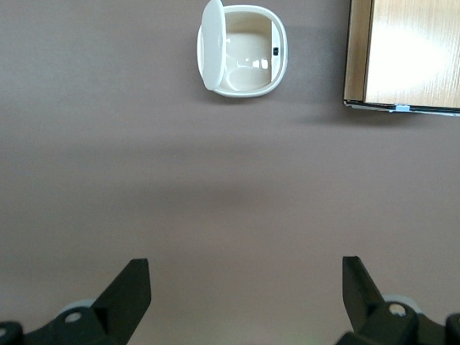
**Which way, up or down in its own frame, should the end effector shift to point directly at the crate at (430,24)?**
up

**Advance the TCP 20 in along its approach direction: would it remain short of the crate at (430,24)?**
no

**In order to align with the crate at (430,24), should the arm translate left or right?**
right

